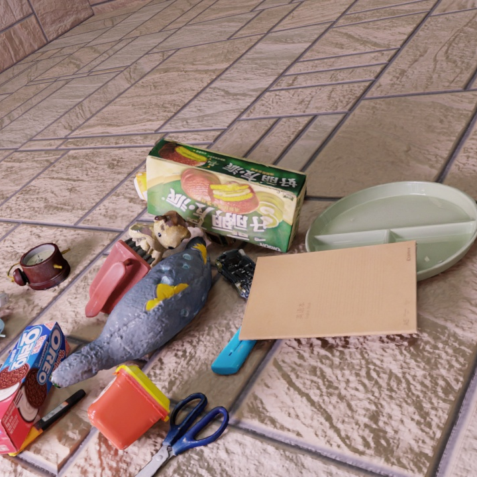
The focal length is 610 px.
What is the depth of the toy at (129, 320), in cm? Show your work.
Edge pixels: (58, 387), (205, 240)
Real size across the view ~ 29.3 cm
Apparent size = sqrt((205 - 58)**2 + (387 - 240)**2) = 208 px
Distance = focal length * real size / apparent size = 610 * 29.3 / 208 = 85.9 cm
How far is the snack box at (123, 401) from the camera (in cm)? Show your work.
Edge pixels: (100, 433), (152, 381)
Real size across the view ~ 8.5 cm
Apparent size = sqrt((152 - 100)**2 + (433 - 381)**2) = 74 px
Distance = focal length * real size / apparent size = 610 * 8.5 / 74 = 70.1 cm
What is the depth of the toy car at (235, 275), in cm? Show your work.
Edge pixels: (217, 258), (249, 293)
Real size across the view ~ 7.0 cm
Apparent size = sqrt((249 - 217)**2 + (293 - 258)**2) = 47 px
Distance = focal length * real size / apparent size = 610 * 7.0 / 47 = 90.9 cm
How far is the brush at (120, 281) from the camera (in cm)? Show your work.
Edge pixels: (144, 251), (85, 315)
Real size across the view ~ 13.1 cm
Apparent size = sqrt((144 - 85)**2 + (315 - 251)**2) = 87 px
Distance = focal length * real size / apparent size = 610 * 13.1 / 87 = 91.9 cm
